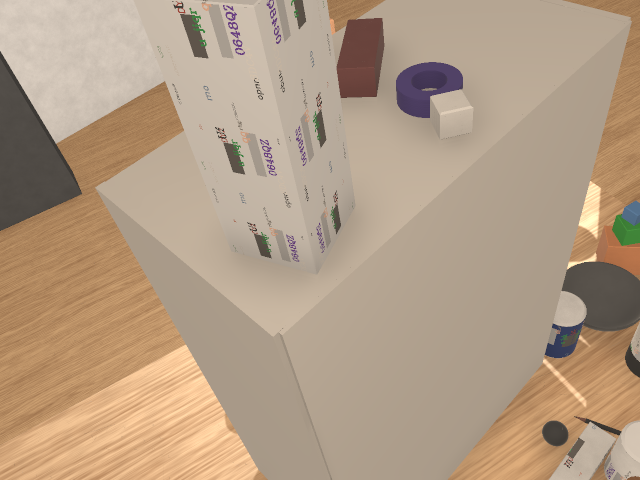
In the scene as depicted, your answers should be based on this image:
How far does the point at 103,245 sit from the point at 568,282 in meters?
2.039

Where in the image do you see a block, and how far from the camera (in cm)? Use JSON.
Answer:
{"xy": [626, 231], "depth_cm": 106.9}

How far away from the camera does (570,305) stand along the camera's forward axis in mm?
995

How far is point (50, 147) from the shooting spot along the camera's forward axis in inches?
103.21

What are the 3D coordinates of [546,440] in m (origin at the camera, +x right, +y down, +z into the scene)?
(0.363, 0.321, 0.940)

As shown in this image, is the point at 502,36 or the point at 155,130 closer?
the point at 502,36

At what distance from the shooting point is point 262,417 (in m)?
0.622

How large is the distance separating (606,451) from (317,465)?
569 mm

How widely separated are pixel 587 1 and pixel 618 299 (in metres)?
2.862

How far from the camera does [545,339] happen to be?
97.4cm

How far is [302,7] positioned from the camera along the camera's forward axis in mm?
310

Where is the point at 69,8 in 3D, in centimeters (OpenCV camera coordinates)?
(-123.1, -113.8, 288.4)

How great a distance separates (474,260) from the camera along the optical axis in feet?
1.874

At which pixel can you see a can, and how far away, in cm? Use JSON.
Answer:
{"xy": [566, 326], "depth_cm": 97.5}

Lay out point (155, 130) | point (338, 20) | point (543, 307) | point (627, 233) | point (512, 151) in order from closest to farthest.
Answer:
point (512, 151) < point (543, 307) < point (627, 233) < point (155, 130) < point (338, 20)

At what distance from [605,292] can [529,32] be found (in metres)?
0.707

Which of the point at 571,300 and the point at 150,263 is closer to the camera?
the point at 150,263

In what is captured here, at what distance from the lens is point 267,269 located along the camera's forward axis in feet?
1.396

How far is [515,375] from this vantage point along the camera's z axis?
36.98 inches
